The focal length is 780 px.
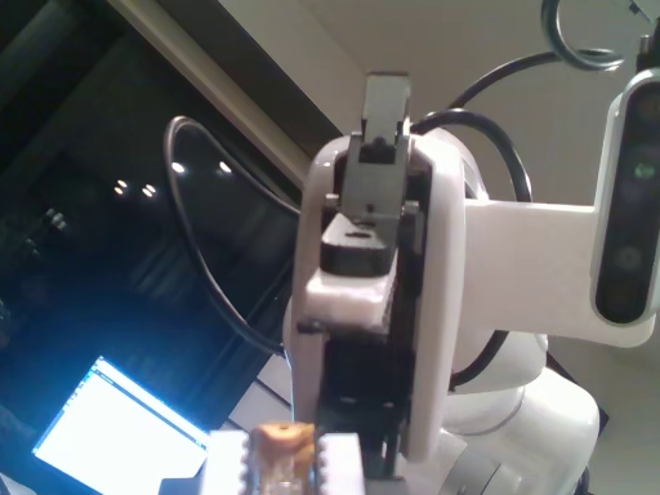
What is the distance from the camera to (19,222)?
2.25m

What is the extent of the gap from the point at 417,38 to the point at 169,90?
2.547 ft

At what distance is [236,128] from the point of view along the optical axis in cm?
256.5

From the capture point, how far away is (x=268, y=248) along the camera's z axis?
8.750 feet

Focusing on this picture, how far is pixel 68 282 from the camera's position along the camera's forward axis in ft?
7.61

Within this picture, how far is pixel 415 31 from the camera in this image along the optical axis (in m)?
2.24

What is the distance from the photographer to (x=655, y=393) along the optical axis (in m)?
2.98

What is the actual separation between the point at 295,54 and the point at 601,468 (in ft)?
5.93

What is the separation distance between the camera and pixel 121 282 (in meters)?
2.39

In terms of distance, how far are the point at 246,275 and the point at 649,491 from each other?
1563mm

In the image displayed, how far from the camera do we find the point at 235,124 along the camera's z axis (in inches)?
100.46

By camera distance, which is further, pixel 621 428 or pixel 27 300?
pixel 621 428

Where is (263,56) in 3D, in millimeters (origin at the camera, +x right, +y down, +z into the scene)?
(-194, -557, 2308)

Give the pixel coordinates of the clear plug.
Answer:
(279, 491)

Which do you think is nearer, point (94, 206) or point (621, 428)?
point (94, 206)

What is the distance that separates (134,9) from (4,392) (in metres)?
1.17

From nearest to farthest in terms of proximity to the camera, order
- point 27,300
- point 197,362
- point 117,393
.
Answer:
point 117,393
point 27,300
point 197,362

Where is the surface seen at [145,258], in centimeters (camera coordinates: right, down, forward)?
(-57.5, 3.4, 242.6)
